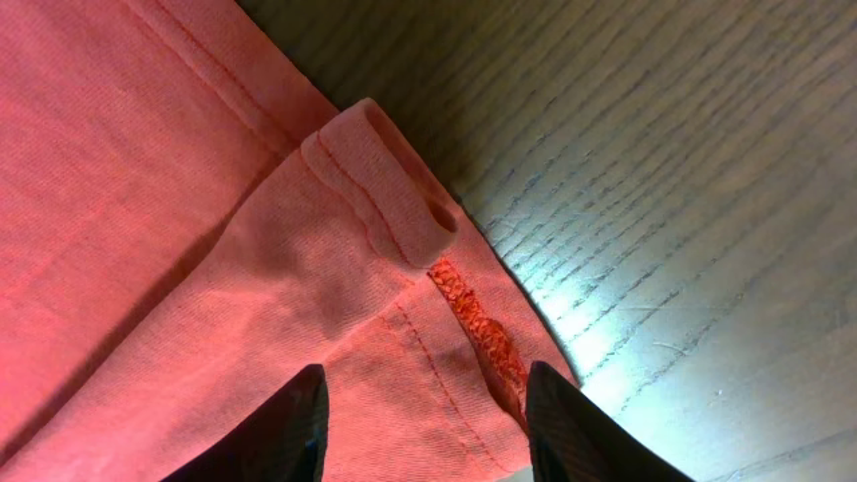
In the gripper's camera frame: up or down to point at the red cloth seen at (216,265)?
Up.

Would you say the red cloth seen at (216,265) is left or right of the gripper?
Left.

Forward gap along the gripper's pointing direction between gripper tips and the red cloth seen at (216,265)?
2.8 centimeters.

